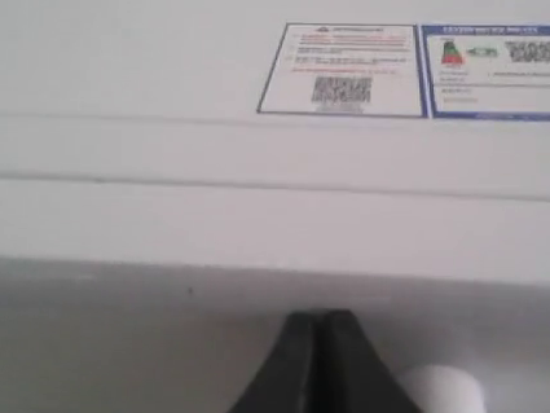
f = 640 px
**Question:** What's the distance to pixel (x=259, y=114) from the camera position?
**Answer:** roughly 16.0 centimeters

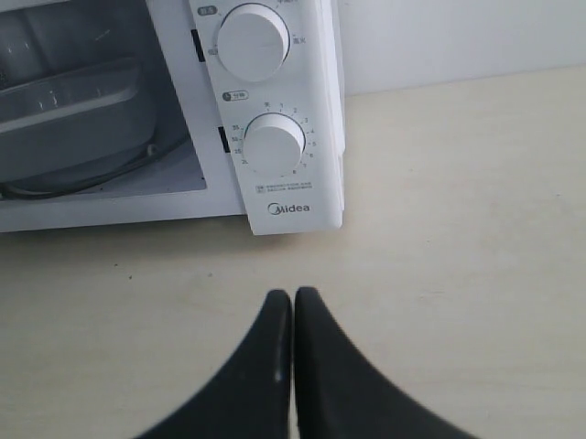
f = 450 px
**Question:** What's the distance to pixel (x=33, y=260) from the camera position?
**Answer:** roughly 45.4 centimeters

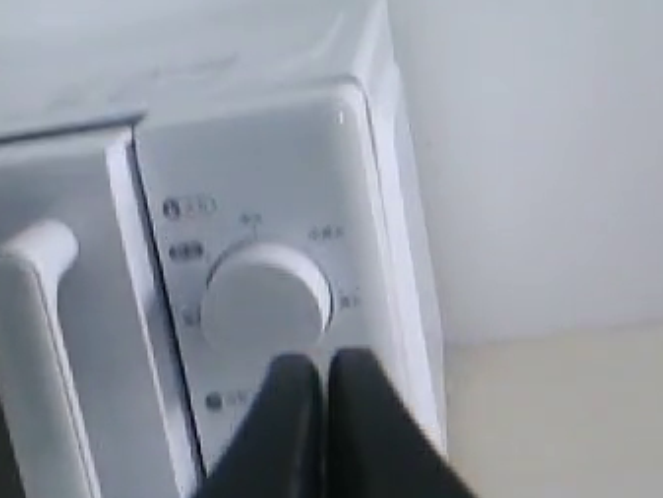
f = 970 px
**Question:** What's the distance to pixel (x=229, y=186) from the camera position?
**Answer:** roughly 33.4 centimeters

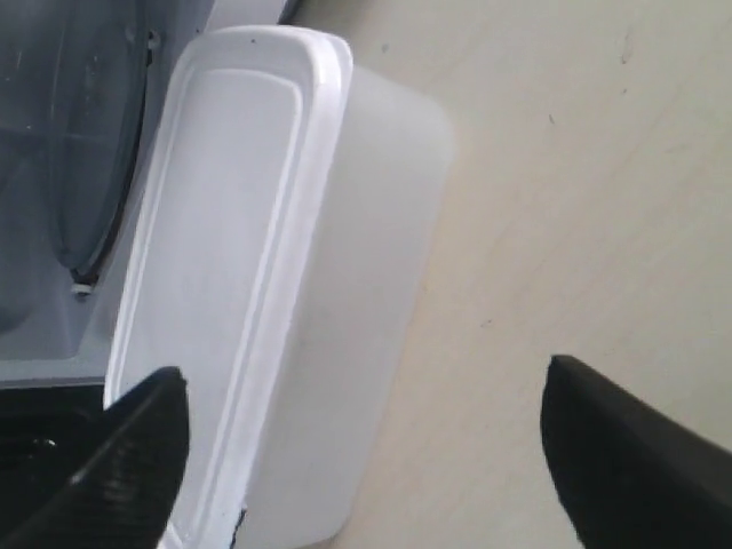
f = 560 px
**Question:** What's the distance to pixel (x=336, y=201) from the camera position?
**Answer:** roughly 16.3 centimeters

